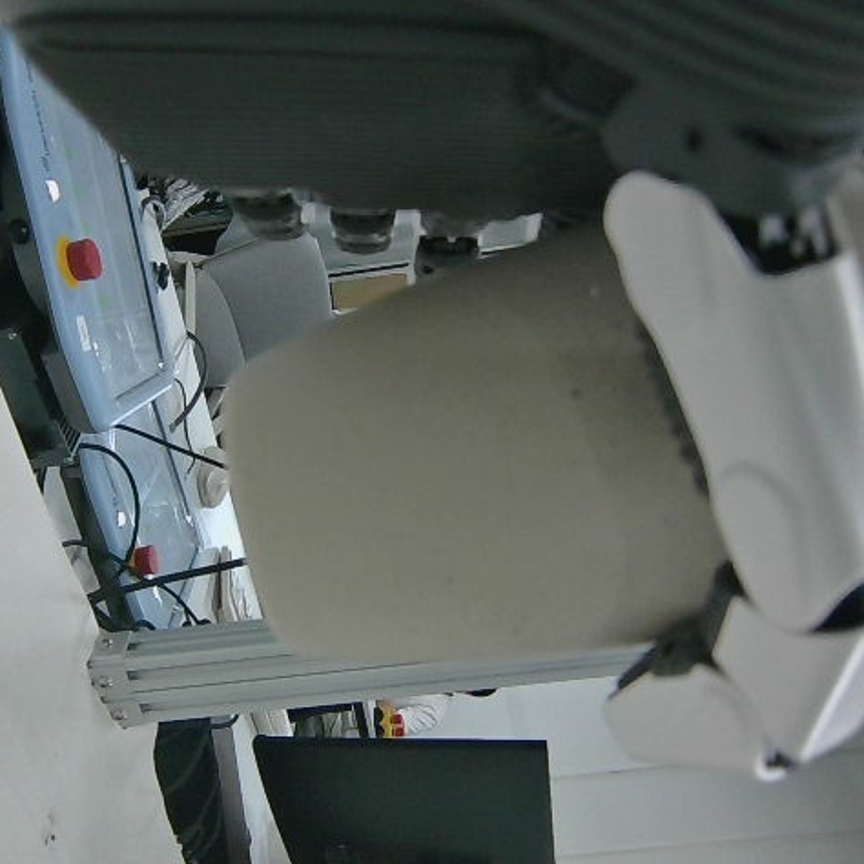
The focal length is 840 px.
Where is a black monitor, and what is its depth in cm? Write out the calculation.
Location: (354, 801)
Endpoints: (268, 800), (549, 800)
Size in the image = 549 - 268 = 281 px
True size: about 31.8 cm
Depth = focal length * true size / size in the image = 840 * 31.8 / 281 = 95.1 cm
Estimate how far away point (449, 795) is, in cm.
93.1
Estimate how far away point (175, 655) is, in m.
0.58
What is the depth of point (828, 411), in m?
0.07
